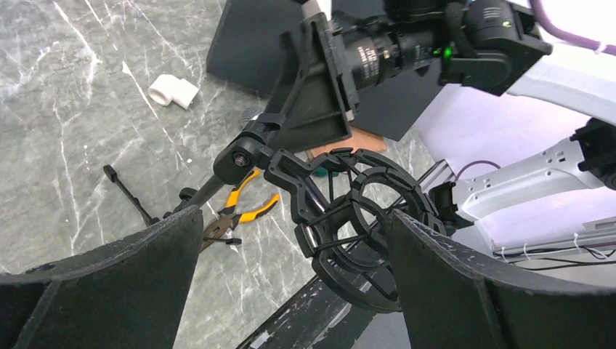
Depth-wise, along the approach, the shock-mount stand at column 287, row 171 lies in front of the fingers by 3 cm.
